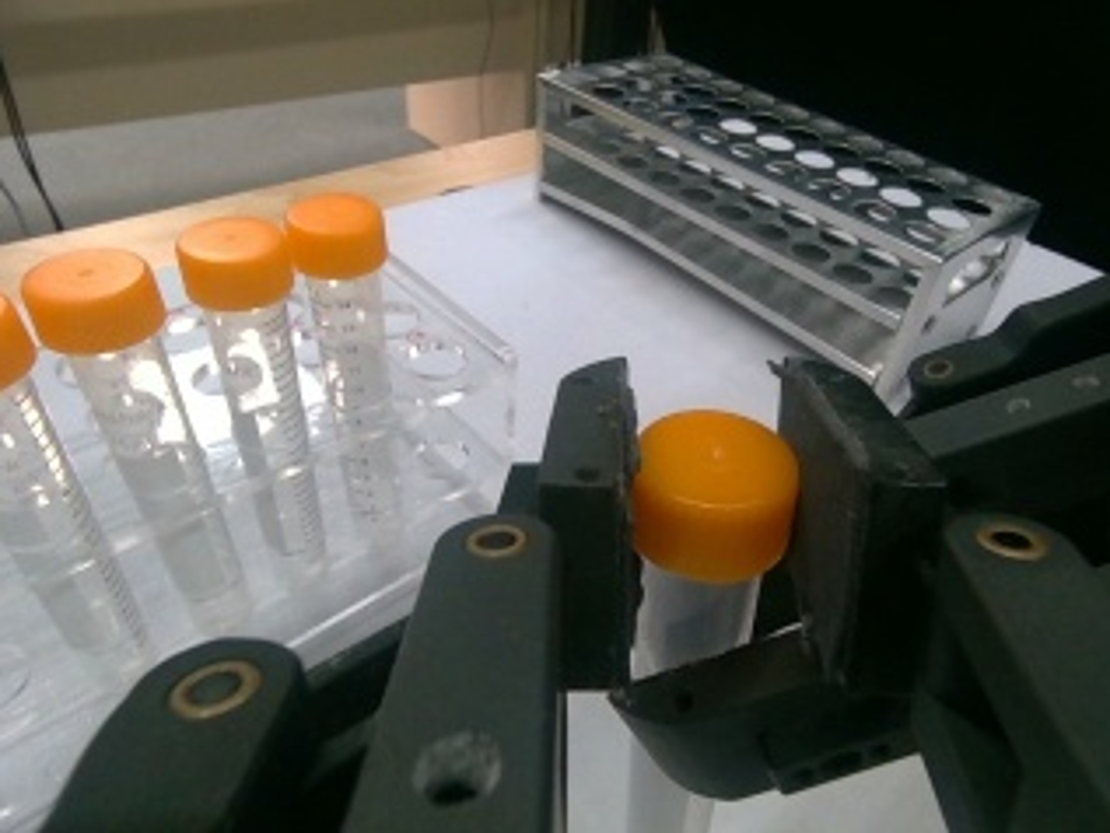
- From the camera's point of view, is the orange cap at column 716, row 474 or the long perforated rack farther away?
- The long perforated rack.
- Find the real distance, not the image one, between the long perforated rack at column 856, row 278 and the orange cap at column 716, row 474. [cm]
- About 26.9 cm.
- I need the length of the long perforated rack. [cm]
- About 25.6 cm.
